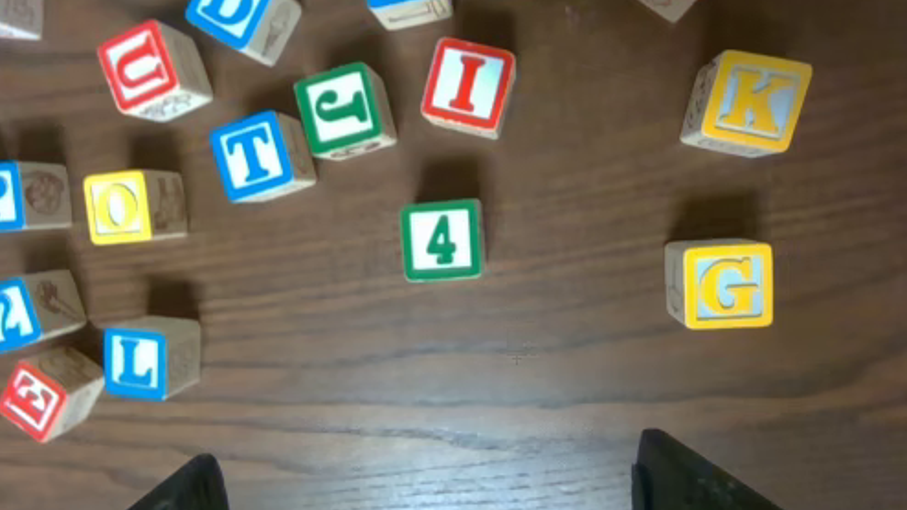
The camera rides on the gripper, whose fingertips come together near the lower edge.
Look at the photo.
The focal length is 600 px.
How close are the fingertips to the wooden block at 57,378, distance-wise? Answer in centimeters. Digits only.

24.4

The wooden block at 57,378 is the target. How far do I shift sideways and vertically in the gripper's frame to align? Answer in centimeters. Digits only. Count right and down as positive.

(-16.6, 8.7)

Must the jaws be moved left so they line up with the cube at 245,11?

yes

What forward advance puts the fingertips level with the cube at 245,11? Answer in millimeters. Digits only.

184

